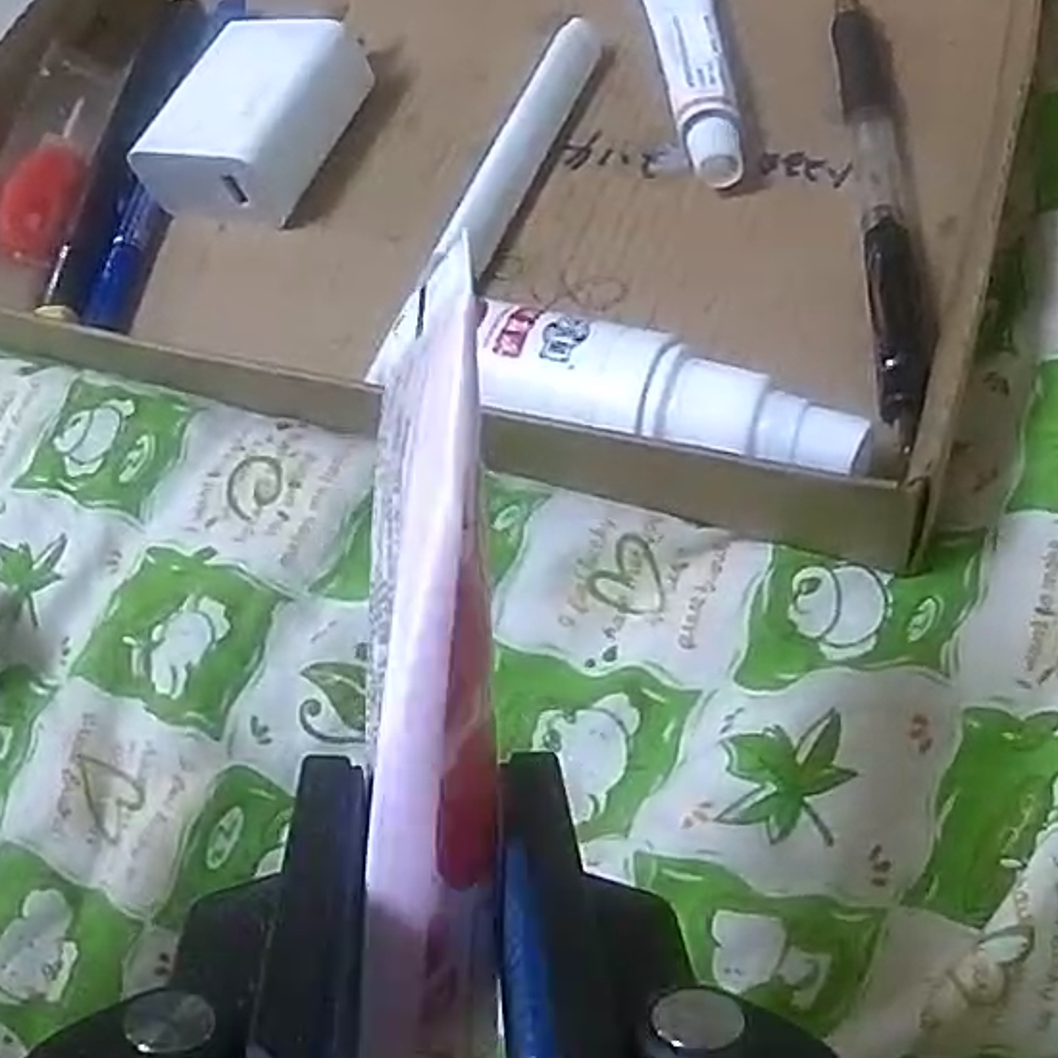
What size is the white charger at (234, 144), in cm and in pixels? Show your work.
Actual size ≈ 6.5 cm
Edges: (190, 216), (315, 17)
Size in pixels = √((315 - 190)² + (216 - 17)²) = 235 px
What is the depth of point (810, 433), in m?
0.209
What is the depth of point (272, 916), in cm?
9.4
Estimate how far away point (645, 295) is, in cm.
25.9
